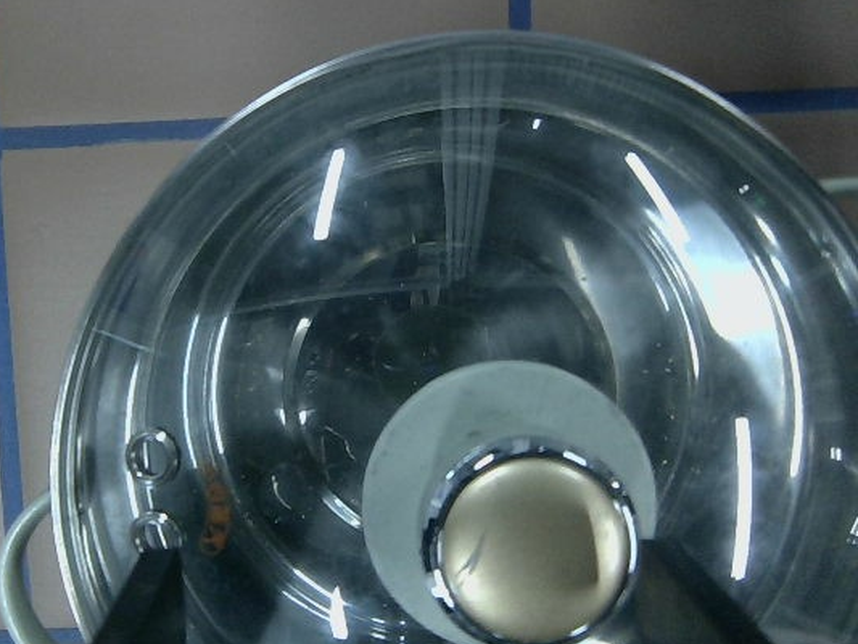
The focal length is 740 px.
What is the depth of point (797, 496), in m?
0.215
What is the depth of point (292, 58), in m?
0.334
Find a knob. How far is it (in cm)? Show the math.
Location: (530, 549)
Opposite edges: (459, 494), (611, 608)
Apparent span = sqrt((611 - 459)**2 + (608 - 494)**2) = 190 px
True span ~ 3.7 cm
Distance = focal length * true span / apparent span = 740 * 3.7 / 190 = 14.4 cm
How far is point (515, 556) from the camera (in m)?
0.145
